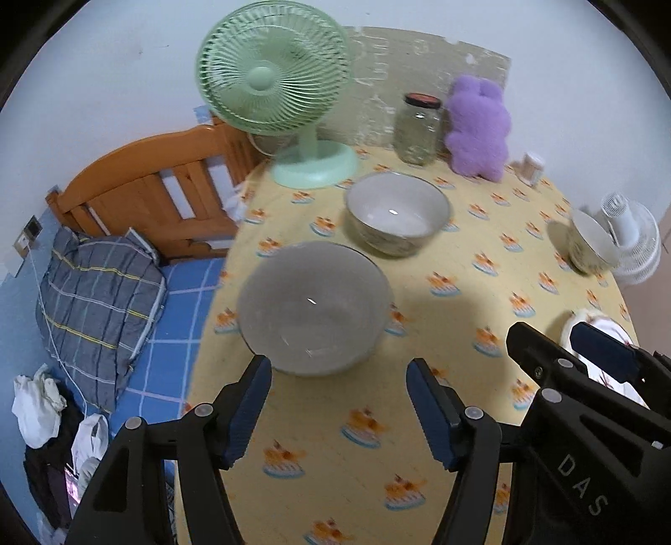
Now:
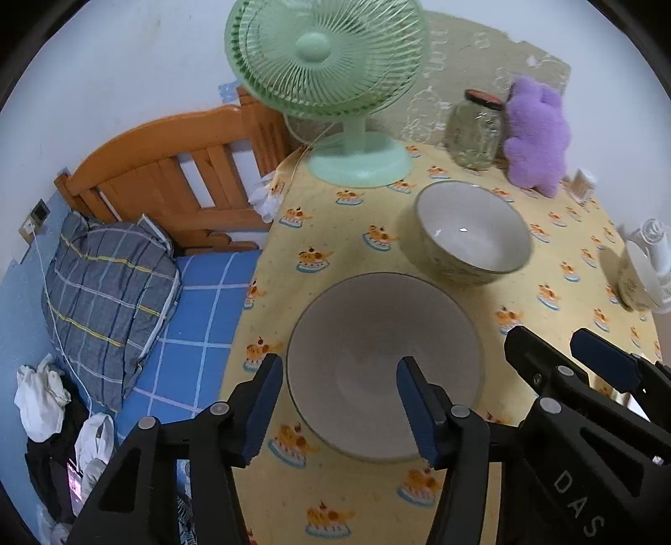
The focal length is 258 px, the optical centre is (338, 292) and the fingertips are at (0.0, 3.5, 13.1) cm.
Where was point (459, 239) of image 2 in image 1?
[387, 217]
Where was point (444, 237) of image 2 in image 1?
[372, 217]
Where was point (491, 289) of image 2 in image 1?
[423, 259]
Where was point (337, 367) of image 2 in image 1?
[281, 325]
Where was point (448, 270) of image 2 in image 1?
[374, 241]
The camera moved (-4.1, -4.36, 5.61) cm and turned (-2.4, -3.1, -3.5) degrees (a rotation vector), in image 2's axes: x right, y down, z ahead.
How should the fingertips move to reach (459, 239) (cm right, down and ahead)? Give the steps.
In image 1: (387, 217)
Lens distortion: too large to triangulate
Depth ≈ 26.1 cm
Right of the camera ≈ 13.6 cm
Down from the camera ≈ -6.0 cm
From the fingertips = (right, down, depth) - fingertips = (13.6, -6.0, 26.1) - (0.0, 3.5, 13.1) = (13.6, -9.5, 13.0) cm
Between the fingers? no
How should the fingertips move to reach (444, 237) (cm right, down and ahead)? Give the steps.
In image 1: (372, 217)
Lens distortion: too large to triangulate
Depth ≈ 25.9 cm
Right of the camera ≈ 11.5 cm
Down from the camera ≈ -6.0 cm
From the fingertips = (right, down, depth) - fingertips = (11.5, -6.0, 25.9) - (0.0, 3.5, 13.1) = (11.5, -9.5, 12.8) cm
Between the fingers? no
